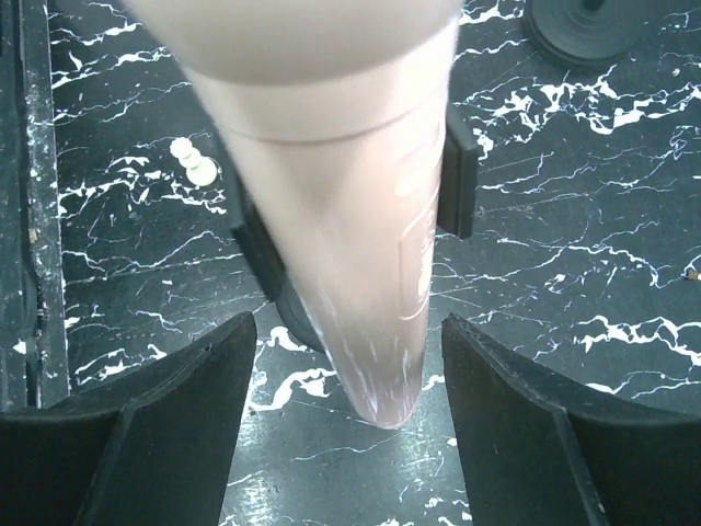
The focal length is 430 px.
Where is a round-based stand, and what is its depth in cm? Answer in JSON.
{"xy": [583, 35], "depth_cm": 38.9}
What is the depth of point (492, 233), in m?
0.370
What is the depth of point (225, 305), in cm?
36.0
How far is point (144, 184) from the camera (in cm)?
38.2
